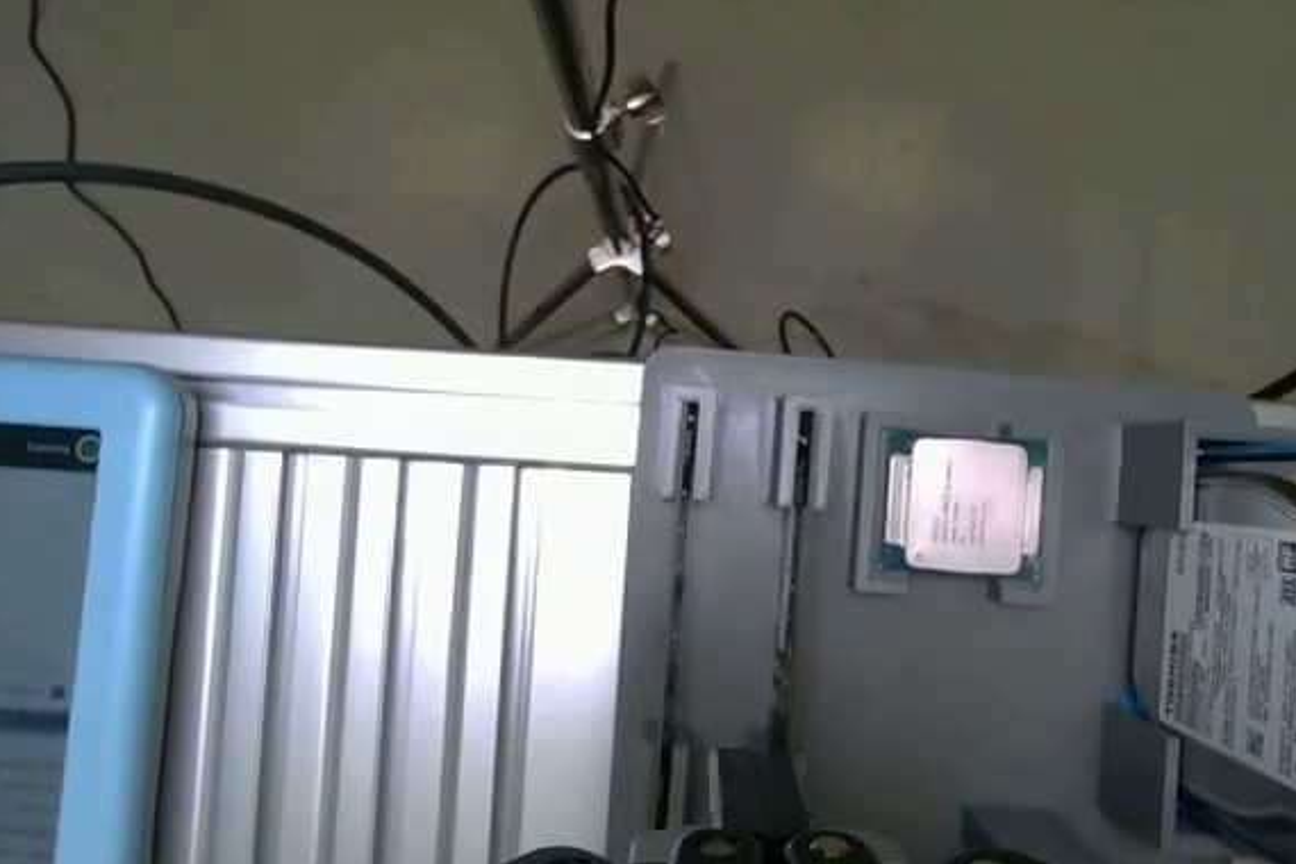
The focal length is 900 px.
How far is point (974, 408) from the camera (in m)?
0.298
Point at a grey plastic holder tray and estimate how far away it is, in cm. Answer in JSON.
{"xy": [946, 692], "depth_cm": 29.5}
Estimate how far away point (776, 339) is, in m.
1.159
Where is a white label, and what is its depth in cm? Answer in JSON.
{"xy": [1260, 601], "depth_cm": 23.0}
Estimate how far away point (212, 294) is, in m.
1.153
